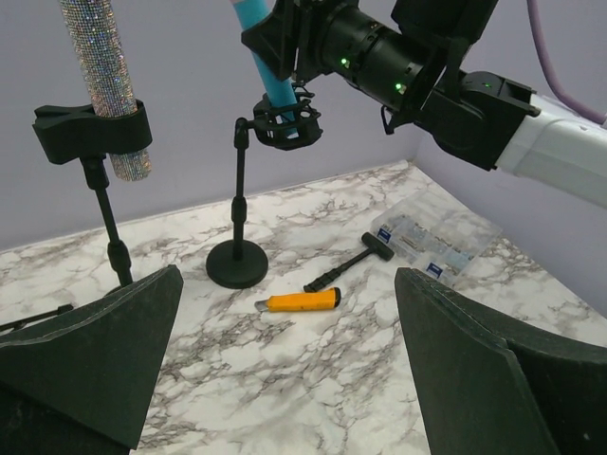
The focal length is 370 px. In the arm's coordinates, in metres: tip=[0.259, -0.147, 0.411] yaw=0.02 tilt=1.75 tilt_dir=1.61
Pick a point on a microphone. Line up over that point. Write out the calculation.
Microphone: at (89, 19)
Where the gripper would land: below the image
Offset right in the image ~ -0.177 m
Offset up in the image ~ 0.245 m
Image right, in the arm's axes = (cos(yaw), sin(yaw)) = (cos(0.02), sin(0.02)) = (1.000, 0.020)
Image up, in the arm's axes = (-sin(yaw), cos(yaw)) = (-0.020, 1.000)
Move = offset right * image right + offset up * image up = -0.177 * (1.000, 0.020) + 0.245 * (-0.020, 1.000) = (-0.182, 0.241) m
Goal = tip + move = (0.259, -0.147) + (-0.182, 0.241) = (0.077, 0.094) m
Distance to move = sqrt((-0.182)**2 + 0.241**2) = 0.302 m
Lined up to begin with (within 0.02 m)? 0.302 >= 0.02, so no
